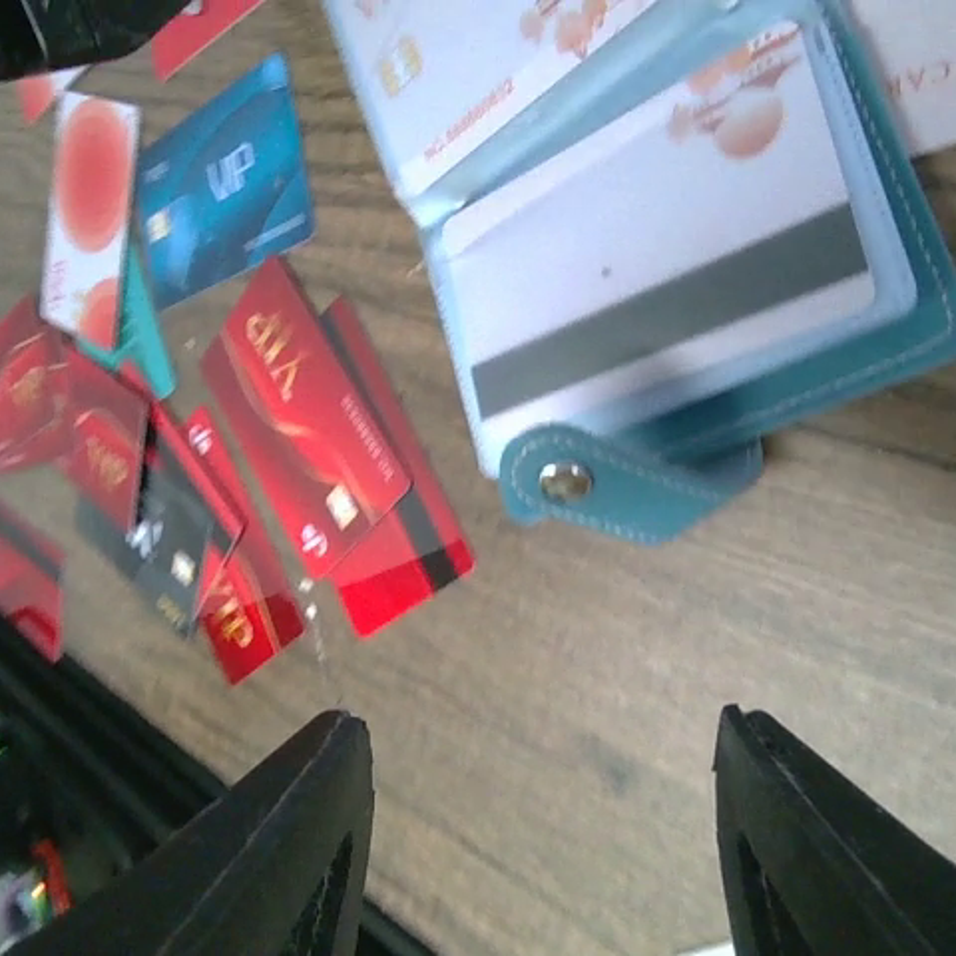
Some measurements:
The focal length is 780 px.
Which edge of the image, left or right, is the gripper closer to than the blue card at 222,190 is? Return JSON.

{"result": "right"}

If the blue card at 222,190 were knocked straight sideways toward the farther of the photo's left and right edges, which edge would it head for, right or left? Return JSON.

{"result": "right"}

